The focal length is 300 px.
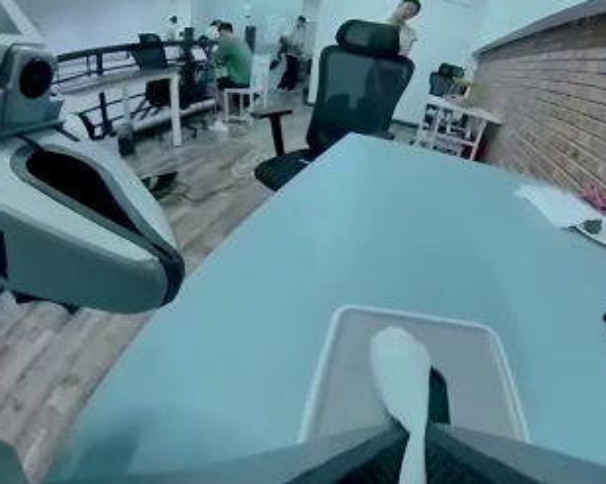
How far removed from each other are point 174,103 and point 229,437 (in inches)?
129.62

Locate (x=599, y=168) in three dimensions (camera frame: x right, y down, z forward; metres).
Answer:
(0.905, -0.281, 0.632)

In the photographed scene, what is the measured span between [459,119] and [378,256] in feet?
7.86

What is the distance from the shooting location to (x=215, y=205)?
6.546 ft

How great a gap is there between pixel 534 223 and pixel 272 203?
0.47 m

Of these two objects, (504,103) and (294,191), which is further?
(504,103)

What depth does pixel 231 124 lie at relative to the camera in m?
3.68

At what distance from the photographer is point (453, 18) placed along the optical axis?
334.9cm

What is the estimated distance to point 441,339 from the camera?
173 mm

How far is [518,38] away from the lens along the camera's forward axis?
1.75 meters

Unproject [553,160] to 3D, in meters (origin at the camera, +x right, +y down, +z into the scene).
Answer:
(1.032, -0.398, 0.960)

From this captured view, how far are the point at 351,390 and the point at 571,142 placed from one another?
1.30m

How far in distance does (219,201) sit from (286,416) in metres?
1.96

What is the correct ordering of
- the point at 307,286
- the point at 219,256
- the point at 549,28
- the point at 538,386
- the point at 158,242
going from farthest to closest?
the point at 549,28
the point at 219,256
the point at 307,286
the point at 538,386
the point at 158,242

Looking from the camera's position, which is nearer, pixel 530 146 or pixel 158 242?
pixel 158 242

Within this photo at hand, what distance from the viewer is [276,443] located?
17.5cm

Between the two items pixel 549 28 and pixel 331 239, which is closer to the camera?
pixel 331 239

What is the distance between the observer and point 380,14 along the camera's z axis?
3692 millimetres

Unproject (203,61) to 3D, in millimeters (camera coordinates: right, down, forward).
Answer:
(-1332, -2187, 3630)

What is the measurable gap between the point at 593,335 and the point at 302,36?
5326mm

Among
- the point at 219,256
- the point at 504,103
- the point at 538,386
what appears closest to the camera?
the point at 538,386

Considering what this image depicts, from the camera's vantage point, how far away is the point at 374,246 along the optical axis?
0.36 meters

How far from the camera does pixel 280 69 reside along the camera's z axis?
4684mm
